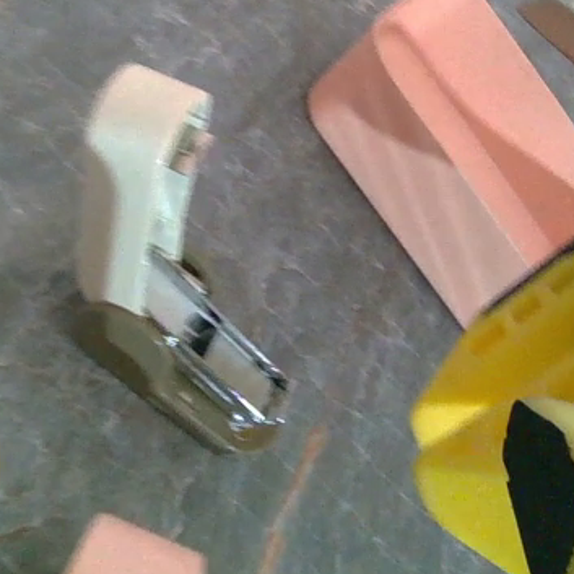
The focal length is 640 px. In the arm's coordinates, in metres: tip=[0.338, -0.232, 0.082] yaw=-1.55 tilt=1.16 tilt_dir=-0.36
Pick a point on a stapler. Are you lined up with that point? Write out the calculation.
Stapler: at (147, 324)
Spot straight below the gripper: (45, 489)
Offset right in the picture ≈ 0.008 m
Offset up in the picture ≈ 0.032 m
Picture right, in the arm's axes = (cos(yaw), sin(yaw)) = (cos(-1.55), sin(-1.55)) = (0.021, -1.000)
Picture up, in the arm's axes = (-sin(yaw), cos(yaw)) = (1.000, 0.021)
Move = offset right * picture right + offset up * picture up = 0.008 * (0.021, -1.000) + 0.032 * (1.000, 0.021) = (0.032, -0.007) m
New position = tip + move = (0.338, -0.232) + (0.032, -0.007) = (0.370, -0.239) m
Length of the move = sqrt(0.032^2 + (-0.007)^2) = 0.033 m
Lined up (within 0.02 m)? 0.033 >= 0.02, so no
